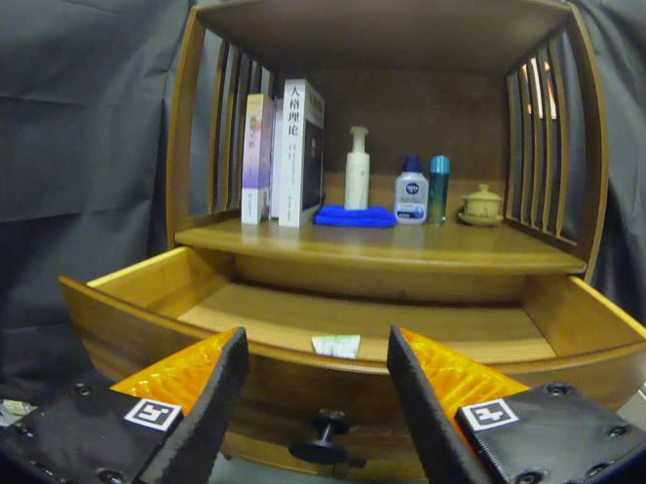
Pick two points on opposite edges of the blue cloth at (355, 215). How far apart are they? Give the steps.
Actual size: about 13.1 cm
Edges: (316, 215), (395, 217)
Size in pixels = sqrt((395 - 316)^2 + (217 - 215)^2) = 79 px
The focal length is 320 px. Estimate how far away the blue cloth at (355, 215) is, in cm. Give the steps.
Distance from the camera = focal length * actual size / size in pixels = 320 * 13.1 / 79 = 53.1 cm
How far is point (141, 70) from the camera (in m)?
0.866
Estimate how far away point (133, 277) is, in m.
0.297
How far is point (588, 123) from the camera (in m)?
0.284
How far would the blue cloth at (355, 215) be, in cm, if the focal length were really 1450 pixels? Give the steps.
Distance from the camera = focal length * actual size / size in pixels = 1450 * 13.1 / 79 = 240.4 cm
